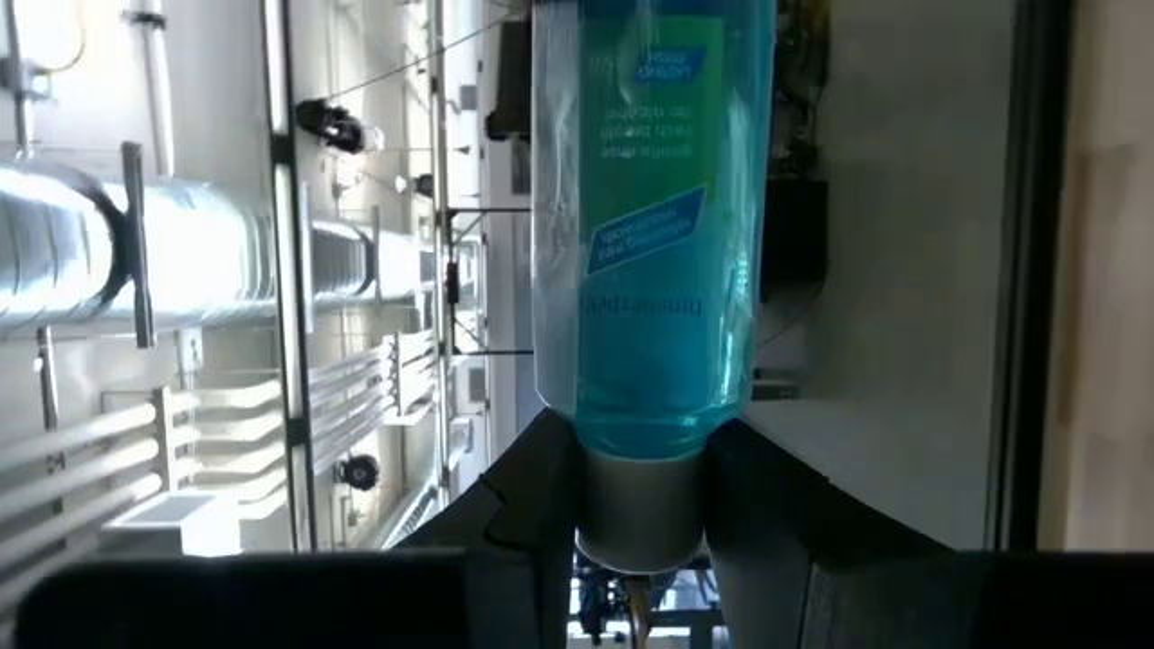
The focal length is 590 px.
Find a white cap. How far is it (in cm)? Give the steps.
Location: (639, 521)
Endpoints: (638, 573), (644, 459)
Apparent span = √((644 - 638)² + (573 - 459)²) = 114 px
Actual span ≈ 1.9 cm
Depth = focal length · actual span / apparent span = 590 · 1.9 / 114 = 9.8 cm
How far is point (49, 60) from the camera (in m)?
2.395
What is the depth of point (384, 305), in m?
4.673
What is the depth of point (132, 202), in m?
2.225
